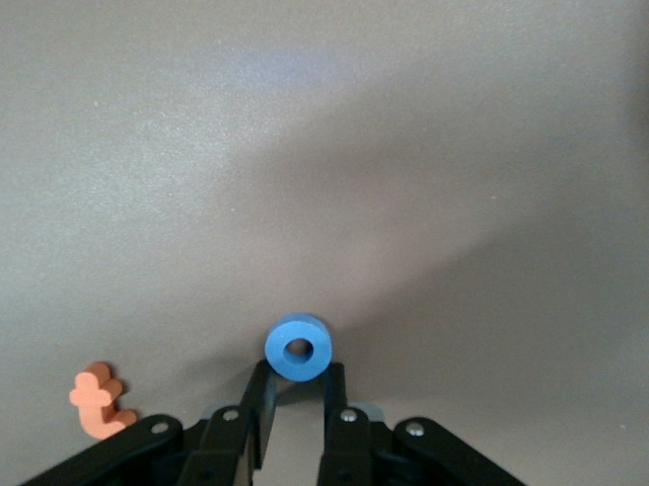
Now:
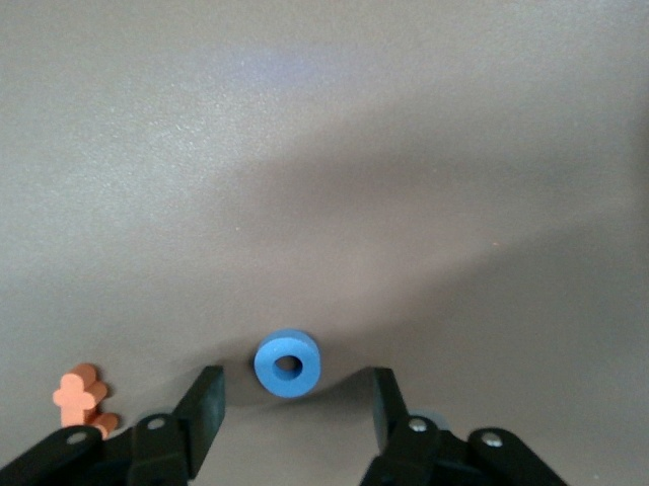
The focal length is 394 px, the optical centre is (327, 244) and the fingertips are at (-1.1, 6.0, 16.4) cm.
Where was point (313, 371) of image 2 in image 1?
[324, 353]
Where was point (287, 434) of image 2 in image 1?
[306, 419]
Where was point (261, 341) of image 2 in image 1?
[270, 327]
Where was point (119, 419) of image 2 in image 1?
[137, 415]
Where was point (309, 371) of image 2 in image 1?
[320, 353]
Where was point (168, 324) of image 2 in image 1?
[175, 314]
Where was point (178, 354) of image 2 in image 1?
[189, 344]
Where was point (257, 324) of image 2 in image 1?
[265, 309]
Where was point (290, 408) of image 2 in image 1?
[304, 392]
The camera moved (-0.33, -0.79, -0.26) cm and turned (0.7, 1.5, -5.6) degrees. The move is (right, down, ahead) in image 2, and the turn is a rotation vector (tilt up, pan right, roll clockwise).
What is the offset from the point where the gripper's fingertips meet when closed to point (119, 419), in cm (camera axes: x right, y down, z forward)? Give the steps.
In image 1: (137, 415)
Lens distortion: small
Corrected for the turn = (137, 415) rotated by (-0.7, -1.5, 5.6) degrees = (107, 403)
Parallax in y = 403 − 419 = -16 px
Pixels from centre = 403 − 244 = 159 px
Depth = (focal length × move down − pixels from centre × move ahead) / parallax = (394 × (-0.79) − 159 × (-0.26)) / (-16) = (-311.26 − (-41.34)) / (-16) = -269.92 / (-16) = 16.9 cm
Right of the camera = (x − centre x) × depth / focal length = (119 − 327) × 16.9 / 394 = -8.9 cm
Down from the camera = (y − centre y) × depth / focal length = (419 − 244) × 16.9 / 394 = 7.5 cm
Offset = (right, down, depth) − fingertips = (-8.9, 7.5, 16.9) − (-1.1, 6.0, 16.4) = (-7.8, 1.5, 0.5) cm
Between the fingers? no
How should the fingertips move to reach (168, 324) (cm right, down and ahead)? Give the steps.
In image 1: (175, 314)
Lens distortion: small
Corrected for the turn = (175, 314) rotated by (-0.7, -1.5, 5.6) degrees = (156, 304)
Parallax in y = 304 − 324 = -20 px
Pixels from centre = 304 − 244 = 60 px
Depth = (focal length × move down − pixels from centre × move ahead) / parallax = (394 × (-0.79) − 60 × (-0.26)) / (-20) = (-311.26 − (-15.6)) / (-20) = -295.66 / (-20) = 14.8 cm
Right of the camera = (x − centre x) × depth / focal length = (168 − 327) × 14.8 / 394 = -6.0 cm
Down from the camera = (y − centre y) × depth / focal length = (324 − 244) × 14.8 / 394 = 3.0 cm
Offset = (right, down, depth) − fingertips = (-6.0, 3.0, 14.8) − (-1.1, 6.0, 16.4) = (-4.9, -3.0, -1.6) cm
Between the fingers? no
